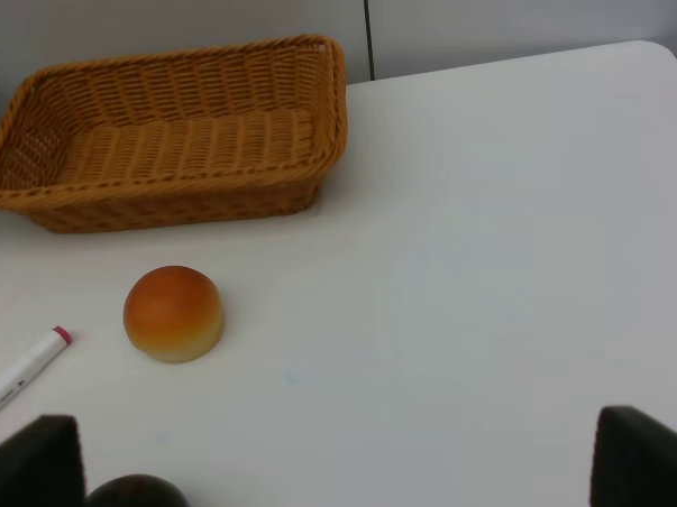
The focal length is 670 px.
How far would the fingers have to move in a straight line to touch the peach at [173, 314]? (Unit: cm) 33.1
